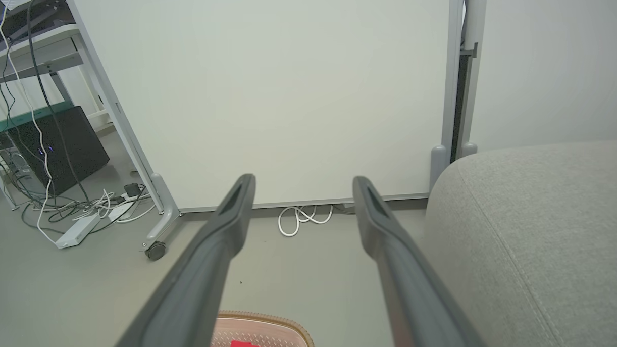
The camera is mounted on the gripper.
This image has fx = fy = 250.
closer one (point (427,95), point (498,319)):
Point (498,319).
closer one (point (109,296), point (503,9)):
Point (503,9).
closer one (point (323,177), point (366,272)):
Point (366,272).
